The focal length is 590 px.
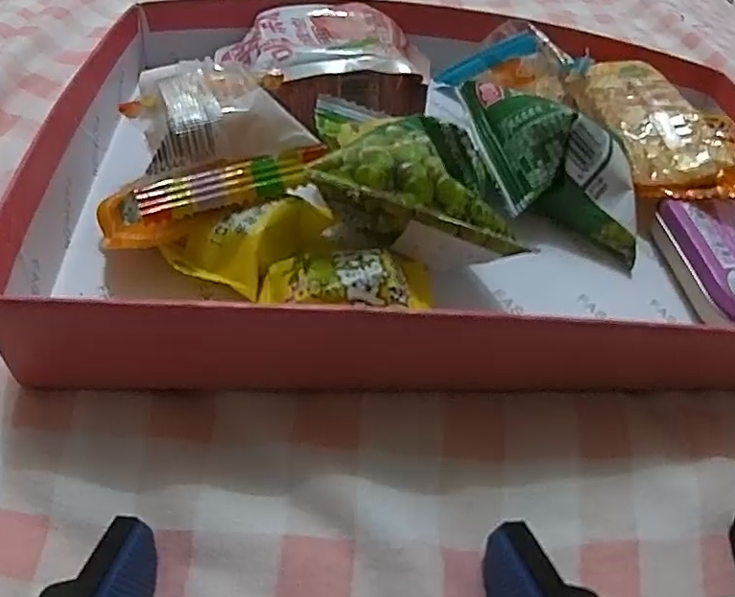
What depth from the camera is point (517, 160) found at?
0.556 feet

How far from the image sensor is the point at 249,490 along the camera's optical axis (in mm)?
117

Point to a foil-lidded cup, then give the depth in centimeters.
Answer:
(342, 57), 17.8 centimeters

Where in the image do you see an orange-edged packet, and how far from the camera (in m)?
(677, 124), 0.190 m

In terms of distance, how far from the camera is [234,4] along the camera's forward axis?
220 millimetres

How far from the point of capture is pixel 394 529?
0.114m

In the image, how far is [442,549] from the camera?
112 mm

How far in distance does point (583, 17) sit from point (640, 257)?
12.63 inches

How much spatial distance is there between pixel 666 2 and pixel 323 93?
0.570 meters

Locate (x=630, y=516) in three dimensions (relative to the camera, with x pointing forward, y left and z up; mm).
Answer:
(121, -63, -49)

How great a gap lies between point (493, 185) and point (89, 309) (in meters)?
0.125

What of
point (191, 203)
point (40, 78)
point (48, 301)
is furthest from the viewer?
point (40, 78)

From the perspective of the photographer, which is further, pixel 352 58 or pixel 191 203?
pixel 352 58

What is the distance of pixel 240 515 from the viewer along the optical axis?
0.113 metres

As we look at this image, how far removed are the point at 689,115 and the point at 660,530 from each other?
0.151 m

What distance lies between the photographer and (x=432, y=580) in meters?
0.108

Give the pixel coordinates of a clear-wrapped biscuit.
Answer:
[207,114]

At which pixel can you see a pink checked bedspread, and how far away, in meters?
(246, 488), 0.117 meters

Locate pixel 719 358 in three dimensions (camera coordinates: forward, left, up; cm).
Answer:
(13.0, -9.0, -1.2)

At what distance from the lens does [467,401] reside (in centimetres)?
13.6

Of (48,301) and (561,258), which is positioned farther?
(561,258)
